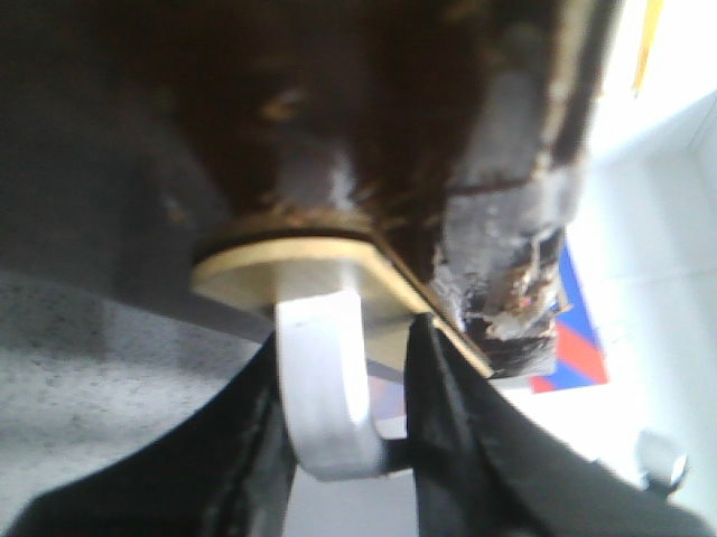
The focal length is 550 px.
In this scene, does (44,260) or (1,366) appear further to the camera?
(1,366)

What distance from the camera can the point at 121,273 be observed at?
90mm

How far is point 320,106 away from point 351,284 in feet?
0.133

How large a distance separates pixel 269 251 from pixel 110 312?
0.679 feet

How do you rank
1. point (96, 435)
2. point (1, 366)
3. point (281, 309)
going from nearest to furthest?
point (281, 309), point (1, 366), point (96, 435)

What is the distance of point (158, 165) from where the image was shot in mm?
62

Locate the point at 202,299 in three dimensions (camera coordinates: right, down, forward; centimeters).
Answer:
(-3.0, 1.1, 10.4)

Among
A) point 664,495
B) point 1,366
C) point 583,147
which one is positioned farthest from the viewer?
point 664,495

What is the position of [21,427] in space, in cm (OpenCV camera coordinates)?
(-12.3, 6.7, 20.2)

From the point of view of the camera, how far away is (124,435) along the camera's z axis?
0.246 metres

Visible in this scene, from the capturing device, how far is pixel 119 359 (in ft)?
0.834

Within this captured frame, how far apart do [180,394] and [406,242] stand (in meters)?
0.239

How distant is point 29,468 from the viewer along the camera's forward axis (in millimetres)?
200

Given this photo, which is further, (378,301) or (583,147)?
(378,301)

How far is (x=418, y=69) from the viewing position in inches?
2.06

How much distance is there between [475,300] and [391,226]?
50 millimetres

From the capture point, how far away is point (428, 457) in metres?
0.099

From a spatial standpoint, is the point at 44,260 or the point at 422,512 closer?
the point at 44,260

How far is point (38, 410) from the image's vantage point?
21.0 centimetres

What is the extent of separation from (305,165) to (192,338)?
0.266 m

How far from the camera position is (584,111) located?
0.207ft

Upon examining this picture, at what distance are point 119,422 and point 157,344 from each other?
0.046 m

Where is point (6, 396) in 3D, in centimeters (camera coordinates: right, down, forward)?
(-12.7, 5.5, 19.9)
